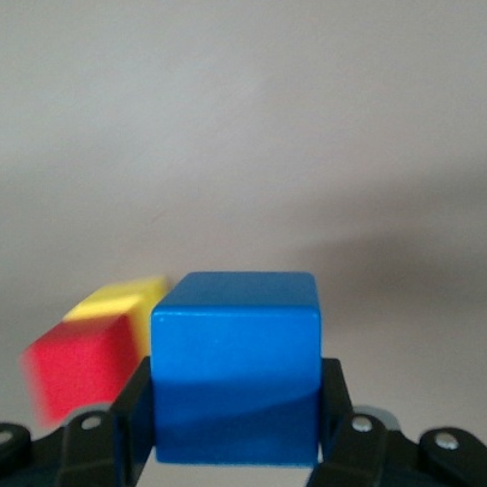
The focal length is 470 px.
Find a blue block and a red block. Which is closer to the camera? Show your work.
Blue block: pixel (235, 362), depth: about 13.5 cm
Red block: pixel (83, 371), depth: about 27.2 cm
Depths: 13.5 < 27.2
Answer: blue block
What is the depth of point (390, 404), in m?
0.36
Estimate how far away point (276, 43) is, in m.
0.32
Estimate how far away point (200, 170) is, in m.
0.34
